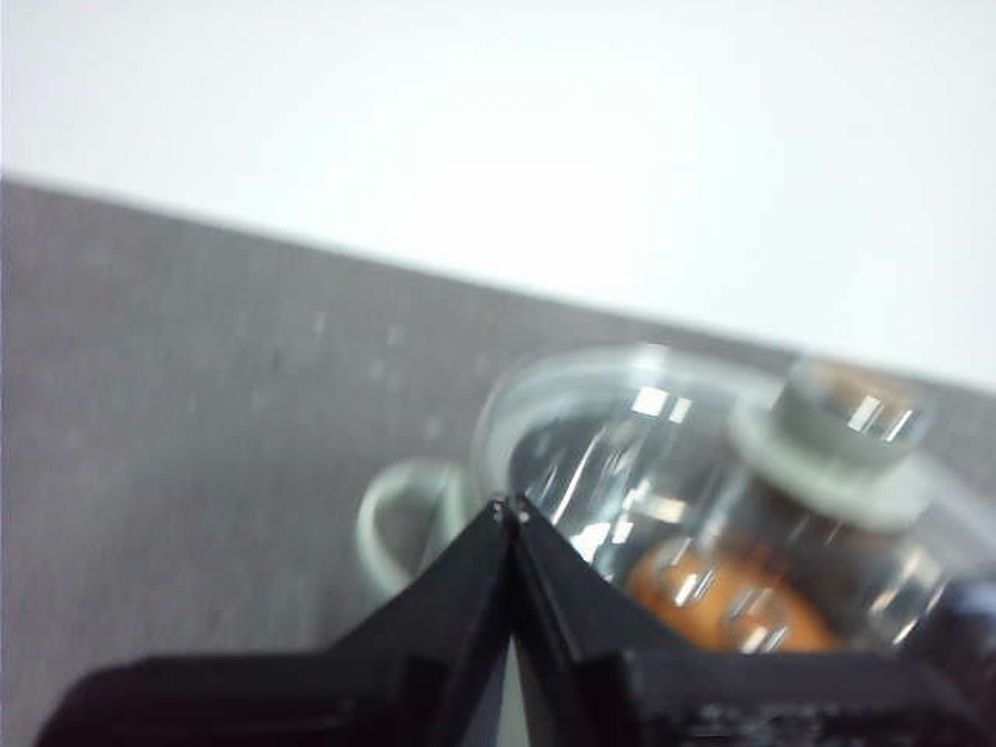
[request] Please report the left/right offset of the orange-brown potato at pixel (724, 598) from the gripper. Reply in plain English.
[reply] Taken left-right from the claw, the orange-brown potato at pixel (724, 598) is located 0.087 meters to the right.
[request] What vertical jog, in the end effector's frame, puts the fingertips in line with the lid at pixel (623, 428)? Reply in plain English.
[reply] For the arm to point straight at the lid at pixel (623, 428), its up/down shift in the gripper's frame is 0.074 meters down.
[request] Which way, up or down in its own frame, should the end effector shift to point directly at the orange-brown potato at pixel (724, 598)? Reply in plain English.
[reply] For pointing at the orange-brown potato at pixel (724, 598), the required vertical shift in the gripper frame is down.
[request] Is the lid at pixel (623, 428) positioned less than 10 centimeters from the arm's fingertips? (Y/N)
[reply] N
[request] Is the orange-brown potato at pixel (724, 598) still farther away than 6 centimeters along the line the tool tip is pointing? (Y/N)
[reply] Y
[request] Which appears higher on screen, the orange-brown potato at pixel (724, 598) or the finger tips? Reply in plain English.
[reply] The finger tips are higher in the camera image.
